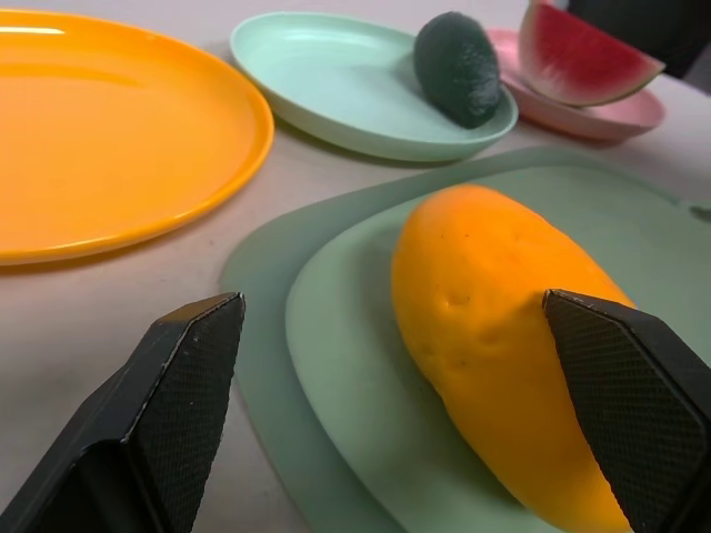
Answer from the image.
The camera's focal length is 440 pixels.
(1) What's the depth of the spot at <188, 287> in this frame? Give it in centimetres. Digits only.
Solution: 15.3
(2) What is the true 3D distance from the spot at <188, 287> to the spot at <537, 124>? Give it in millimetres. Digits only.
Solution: 291
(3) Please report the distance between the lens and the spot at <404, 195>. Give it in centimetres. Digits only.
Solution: 22.3
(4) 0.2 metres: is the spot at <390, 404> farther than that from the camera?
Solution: No.
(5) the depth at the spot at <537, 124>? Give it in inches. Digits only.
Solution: 13.1
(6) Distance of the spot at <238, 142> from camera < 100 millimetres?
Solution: No.
